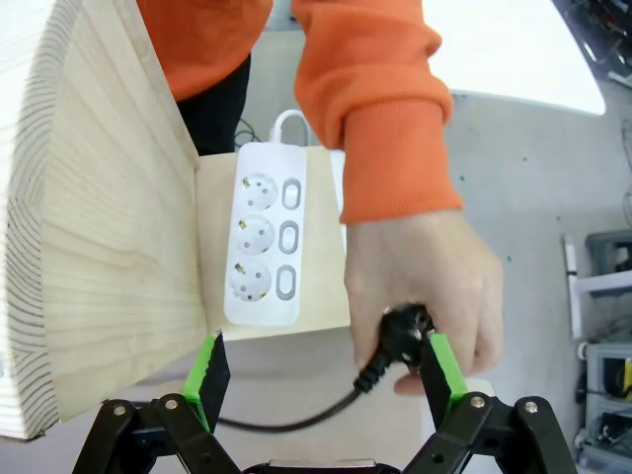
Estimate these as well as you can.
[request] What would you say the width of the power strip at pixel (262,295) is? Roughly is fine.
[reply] 7 cm.
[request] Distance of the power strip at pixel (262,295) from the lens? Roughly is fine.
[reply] 31 cm.
